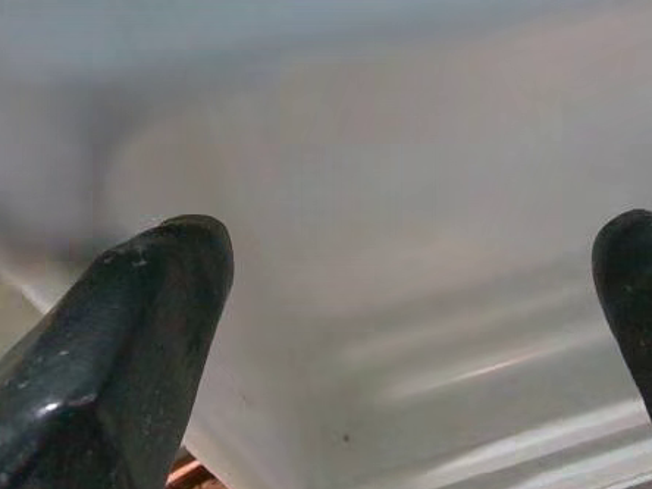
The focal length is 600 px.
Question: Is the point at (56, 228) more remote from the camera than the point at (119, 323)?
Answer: yes

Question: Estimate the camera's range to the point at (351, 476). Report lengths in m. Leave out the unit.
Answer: 0.273

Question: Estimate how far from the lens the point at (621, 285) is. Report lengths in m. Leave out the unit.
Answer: 0.087

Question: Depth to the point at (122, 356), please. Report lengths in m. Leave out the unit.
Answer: 0.064

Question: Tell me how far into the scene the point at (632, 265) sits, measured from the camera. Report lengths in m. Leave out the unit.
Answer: 0.084

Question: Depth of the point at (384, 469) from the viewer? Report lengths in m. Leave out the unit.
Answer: 0.272

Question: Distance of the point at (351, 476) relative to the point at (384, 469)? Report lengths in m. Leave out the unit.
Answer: 0.015

